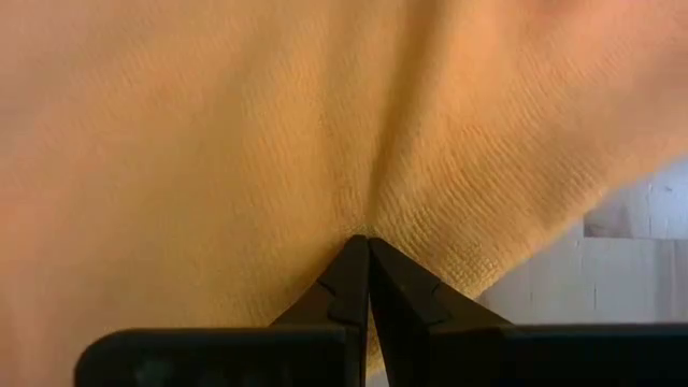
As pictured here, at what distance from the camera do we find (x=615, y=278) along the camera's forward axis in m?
0.103

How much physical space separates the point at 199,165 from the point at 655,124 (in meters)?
0.131

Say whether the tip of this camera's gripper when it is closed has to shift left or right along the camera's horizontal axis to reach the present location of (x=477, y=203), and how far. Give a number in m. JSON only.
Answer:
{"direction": "right", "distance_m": 0.026}

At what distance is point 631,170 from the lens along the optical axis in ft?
0.322

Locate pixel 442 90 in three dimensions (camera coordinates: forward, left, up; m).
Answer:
(0.098, -0.028, 0.029)

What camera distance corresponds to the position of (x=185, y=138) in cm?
10.0

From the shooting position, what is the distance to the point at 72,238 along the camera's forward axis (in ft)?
0.304

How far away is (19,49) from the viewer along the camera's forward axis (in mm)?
101

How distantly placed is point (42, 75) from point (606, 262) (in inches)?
6.83

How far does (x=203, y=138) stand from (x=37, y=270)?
55 millimetres

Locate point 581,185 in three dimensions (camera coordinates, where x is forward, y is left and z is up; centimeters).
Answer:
(9.7, -6.6, 0.3)

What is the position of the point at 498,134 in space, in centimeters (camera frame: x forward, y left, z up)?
(9.9, -4.4, 1.7)

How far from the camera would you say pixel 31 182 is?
0.094 metres

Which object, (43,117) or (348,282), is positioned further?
(43,117)

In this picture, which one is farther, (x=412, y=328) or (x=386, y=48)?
(x=386, y=48)

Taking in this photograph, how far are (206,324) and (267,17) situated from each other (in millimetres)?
90

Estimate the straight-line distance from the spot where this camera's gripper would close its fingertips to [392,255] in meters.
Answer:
0.019

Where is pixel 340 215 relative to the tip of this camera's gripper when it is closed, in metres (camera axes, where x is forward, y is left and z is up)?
(-0.011, 0.011, 0.013)

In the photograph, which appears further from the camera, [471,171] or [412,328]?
[471,171]

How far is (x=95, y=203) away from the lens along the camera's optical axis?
0.312ft

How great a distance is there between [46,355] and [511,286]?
125 millimetres

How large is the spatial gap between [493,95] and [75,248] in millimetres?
123

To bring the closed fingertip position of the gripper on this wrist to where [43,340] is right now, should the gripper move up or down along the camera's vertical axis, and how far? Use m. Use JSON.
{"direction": "down", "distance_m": 0.019}

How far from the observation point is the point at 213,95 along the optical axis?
101 mm

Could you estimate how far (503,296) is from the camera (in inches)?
3.88
